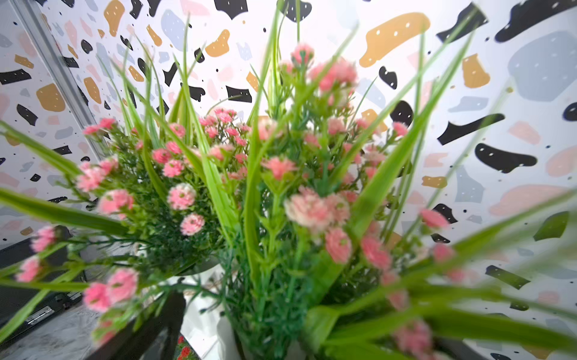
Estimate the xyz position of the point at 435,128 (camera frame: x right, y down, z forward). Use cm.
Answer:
(20.0, -6.1, 26.7)

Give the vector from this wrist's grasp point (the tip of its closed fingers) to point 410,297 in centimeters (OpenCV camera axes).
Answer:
(4.1, -1.4, -2.9)

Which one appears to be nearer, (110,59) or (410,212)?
(410,212)

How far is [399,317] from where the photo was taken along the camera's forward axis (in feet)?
0.202

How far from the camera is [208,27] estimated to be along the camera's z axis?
0.329 meters

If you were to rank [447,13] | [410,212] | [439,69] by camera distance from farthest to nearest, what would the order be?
[410,212]
[439,69]
[447,13]

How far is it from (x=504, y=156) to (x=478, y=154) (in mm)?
25

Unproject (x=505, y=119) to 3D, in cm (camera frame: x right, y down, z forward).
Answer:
(25.6, -6.3, 23.4)

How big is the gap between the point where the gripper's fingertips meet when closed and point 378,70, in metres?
0.276

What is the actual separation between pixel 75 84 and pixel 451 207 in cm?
89.5

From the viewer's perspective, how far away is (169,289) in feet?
0.283

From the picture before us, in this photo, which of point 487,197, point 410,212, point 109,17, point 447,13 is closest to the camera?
point 447,13

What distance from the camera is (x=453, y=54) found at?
0.226 meters

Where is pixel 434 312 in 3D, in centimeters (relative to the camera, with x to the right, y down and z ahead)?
(4.8, 4.0, 6.4)

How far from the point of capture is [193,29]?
34.1 cm

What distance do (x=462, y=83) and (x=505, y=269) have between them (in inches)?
11.14

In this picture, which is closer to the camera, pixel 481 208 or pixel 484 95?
pixel 484 95

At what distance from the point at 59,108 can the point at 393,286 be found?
2.729ft

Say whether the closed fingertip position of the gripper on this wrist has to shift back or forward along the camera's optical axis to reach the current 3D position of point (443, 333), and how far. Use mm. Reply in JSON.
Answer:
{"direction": "back", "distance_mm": 32}

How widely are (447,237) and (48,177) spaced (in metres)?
0.960

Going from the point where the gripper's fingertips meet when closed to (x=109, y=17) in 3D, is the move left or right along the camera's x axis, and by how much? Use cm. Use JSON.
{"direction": "left", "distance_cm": 34.4}

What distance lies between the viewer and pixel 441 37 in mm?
224

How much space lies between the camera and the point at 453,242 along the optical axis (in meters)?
0.328

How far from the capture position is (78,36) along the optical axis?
1.492ft

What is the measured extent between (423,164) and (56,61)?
845 millimetres

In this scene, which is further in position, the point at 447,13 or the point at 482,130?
the point at 482,130

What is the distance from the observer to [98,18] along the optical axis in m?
0.409
